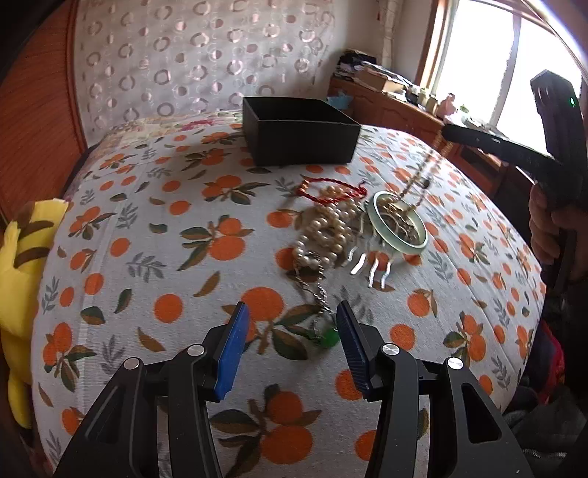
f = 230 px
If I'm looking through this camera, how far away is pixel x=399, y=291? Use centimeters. 16.0 cm
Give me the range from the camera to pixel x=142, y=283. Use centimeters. 13.5 cm
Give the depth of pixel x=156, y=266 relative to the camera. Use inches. 5.7 in
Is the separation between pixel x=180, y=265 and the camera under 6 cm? no
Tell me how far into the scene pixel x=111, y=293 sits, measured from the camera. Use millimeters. 124 mm
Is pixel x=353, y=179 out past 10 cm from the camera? yes
